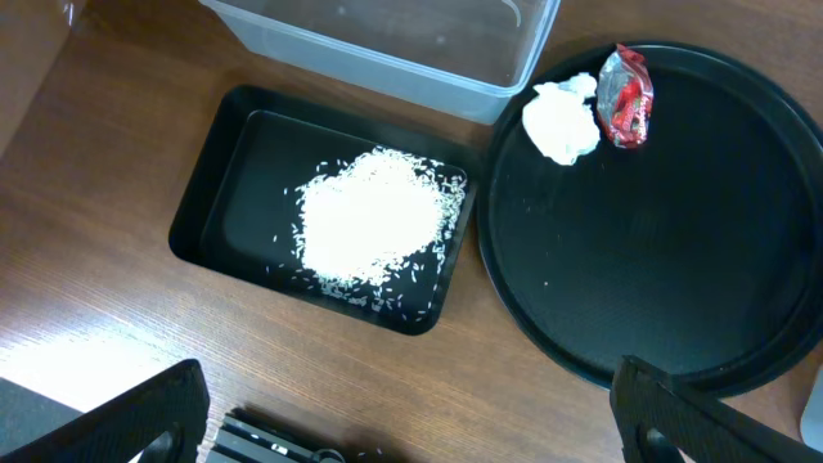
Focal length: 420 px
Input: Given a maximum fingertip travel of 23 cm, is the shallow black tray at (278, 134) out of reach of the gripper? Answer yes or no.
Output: Yes.
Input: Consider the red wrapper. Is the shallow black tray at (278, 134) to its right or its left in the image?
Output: left
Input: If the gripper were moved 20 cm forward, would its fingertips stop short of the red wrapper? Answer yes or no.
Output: Yes.
